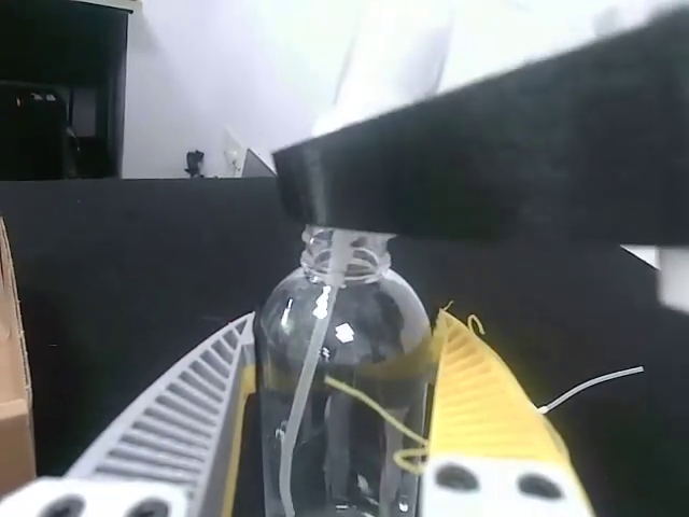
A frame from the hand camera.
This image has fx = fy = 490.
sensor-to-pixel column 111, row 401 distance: 272 millimeters
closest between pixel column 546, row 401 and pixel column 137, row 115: Pixel column 546, row 401
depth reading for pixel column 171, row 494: 74 millimeters
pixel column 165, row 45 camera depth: 1449 millimeters
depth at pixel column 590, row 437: 347 millimeters
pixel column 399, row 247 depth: 536 millimeters
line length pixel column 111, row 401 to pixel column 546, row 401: 300 millimeters
